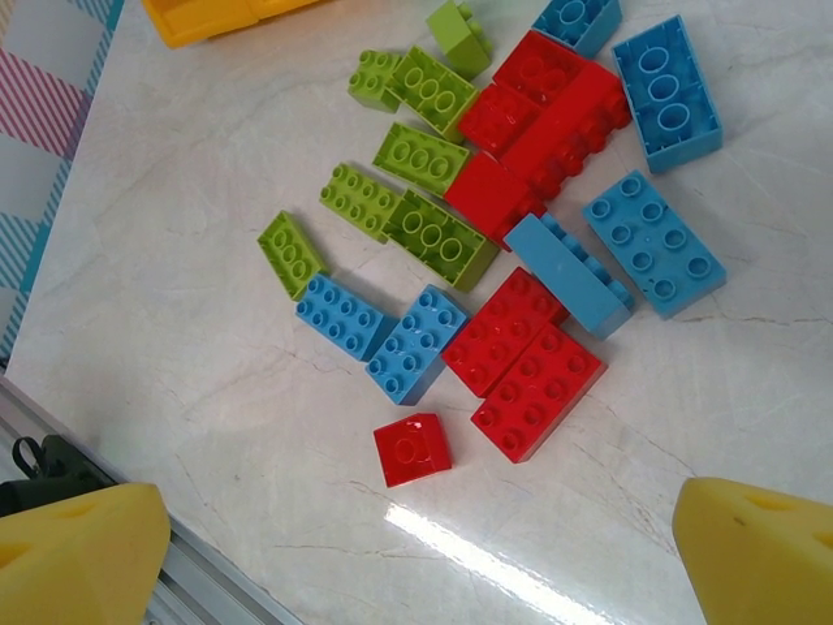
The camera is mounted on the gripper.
Quick check: fingertips to the red lego seen at <522, 306>, along the approach axis, how far?

16.4 cm in the pointing direction.

From where this photo was taken, how far away is the lime brick seen at <296, 261>?

35.6 cm, roughly.

How far must the arm move sideways so the gripper is aligned with the lime brick seen at <296, 261>?

My estimate is 8.2 cm left.

Looking down from my wrist, is the red lego seen at <522, 306> off to my left?

No.

